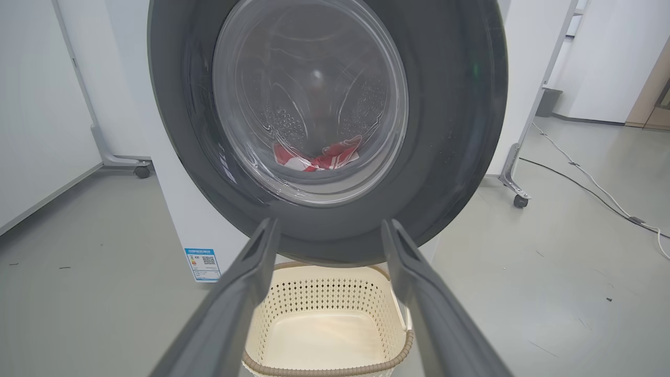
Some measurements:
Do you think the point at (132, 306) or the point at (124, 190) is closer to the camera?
The point at (132, 306)
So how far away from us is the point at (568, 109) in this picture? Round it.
2.60 m
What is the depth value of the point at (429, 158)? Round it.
0.29 m
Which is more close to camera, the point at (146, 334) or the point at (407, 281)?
The point at (407, 281)
